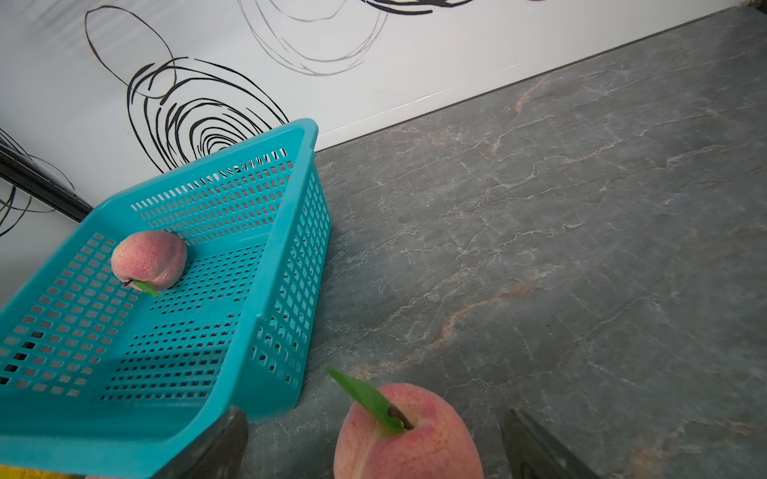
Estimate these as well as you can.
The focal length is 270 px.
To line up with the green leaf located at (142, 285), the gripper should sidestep left.
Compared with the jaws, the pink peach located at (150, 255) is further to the left in the image.
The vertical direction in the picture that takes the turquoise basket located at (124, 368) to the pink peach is up.
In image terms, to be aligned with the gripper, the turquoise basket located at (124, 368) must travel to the right.
